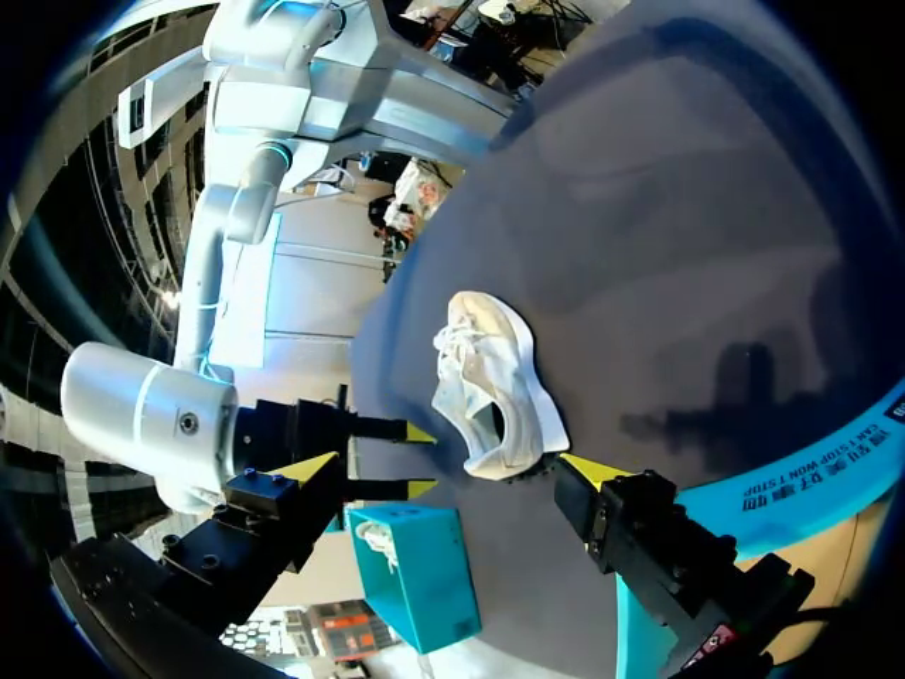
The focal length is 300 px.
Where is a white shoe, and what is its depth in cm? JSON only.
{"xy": [491, 396], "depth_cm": 32.3}
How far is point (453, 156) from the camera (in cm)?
82.0
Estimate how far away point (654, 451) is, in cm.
23.7
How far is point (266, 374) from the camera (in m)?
2.01
